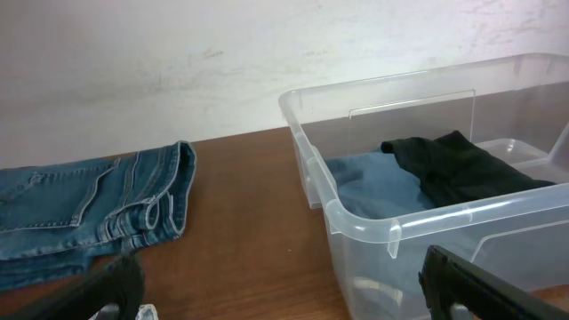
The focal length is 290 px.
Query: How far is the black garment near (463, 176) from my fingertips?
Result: 0.307 m
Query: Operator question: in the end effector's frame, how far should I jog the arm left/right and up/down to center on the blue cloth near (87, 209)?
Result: 0.255 m left, 0.146 m down
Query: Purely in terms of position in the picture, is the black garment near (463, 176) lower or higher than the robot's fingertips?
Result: higher
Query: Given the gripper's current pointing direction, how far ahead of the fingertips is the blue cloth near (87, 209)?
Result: 0.232 m
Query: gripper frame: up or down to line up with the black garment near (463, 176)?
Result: down
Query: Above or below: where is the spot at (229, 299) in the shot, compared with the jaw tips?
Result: below
